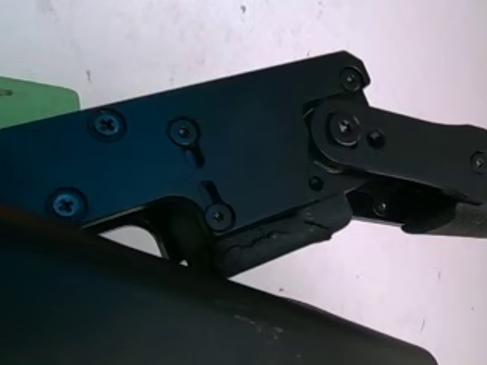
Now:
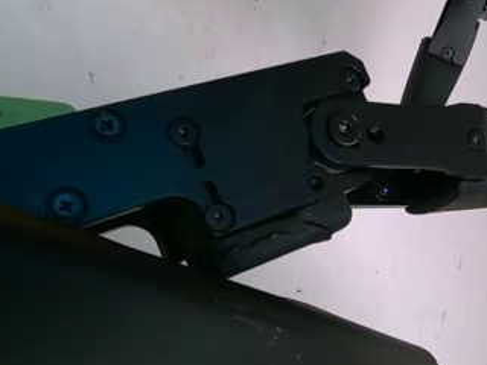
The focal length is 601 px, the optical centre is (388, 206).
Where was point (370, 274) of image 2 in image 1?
[351, 278]
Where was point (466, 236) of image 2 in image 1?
[445, 247]
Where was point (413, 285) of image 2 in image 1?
[393, 292]
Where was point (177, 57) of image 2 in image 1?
[168, 61]
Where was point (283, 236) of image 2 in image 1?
on the gripper
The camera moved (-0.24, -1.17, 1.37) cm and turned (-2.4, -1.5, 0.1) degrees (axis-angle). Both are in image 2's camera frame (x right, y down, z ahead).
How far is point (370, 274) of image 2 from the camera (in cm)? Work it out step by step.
Same point in image 1: (351, 278)
Lens distortion: small
Without the rotation = (351, 278) rotated by (2.4, 1.5, -0.1) degrees = (367, 253)
Parallax in y = 253 - 274 = -21 px
Pixels from centre = 253 - 206 = 47 px
Depth = (focal length * move down - pixels from centre * move ahead) / parallax = (601 * (-1.17) - 47 * 1.37) / (-21) = (-703.17 - 64.39) / (-21) = -767.56 / (-21) = 36.6 cm
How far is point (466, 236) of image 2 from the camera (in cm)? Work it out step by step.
Same point in image 1: (445, 247)
Lens distortion: small
Without the rotation = (445, 247) rotated by (2.4, 1.5, -0.1) degrees = (461, 222)
Parallax in y = 222 - 236 = -14 px
Pixels from centre = 222 - 206 = 16 px
Depth = (focal length * move down - pixels from centre * move ahead) / parallax = (601 * (-1.17) - 16 * 1.37) / (-14) = (-703.17 - 21.92) / (-14) = -725.09 / (-14) = 51.8 cm
